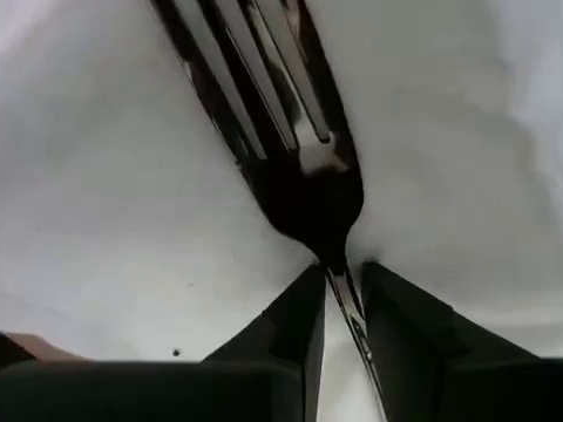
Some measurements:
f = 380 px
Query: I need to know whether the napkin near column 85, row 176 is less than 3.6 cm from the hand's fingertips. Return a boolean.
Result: false
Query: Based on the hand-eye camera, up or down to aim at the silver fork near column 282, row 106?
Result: up
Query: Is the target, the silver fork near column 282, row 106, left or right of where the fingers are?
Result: left
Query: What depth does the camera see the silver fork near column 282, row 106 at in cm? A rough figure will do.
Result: about 9 cm
